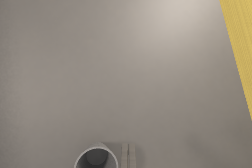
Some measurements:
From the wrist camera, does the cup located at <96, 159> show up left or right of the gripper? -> Left.
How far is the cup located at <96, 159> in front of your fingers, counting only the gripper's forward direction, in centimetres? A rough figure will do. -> Roughly 15 centimetres.
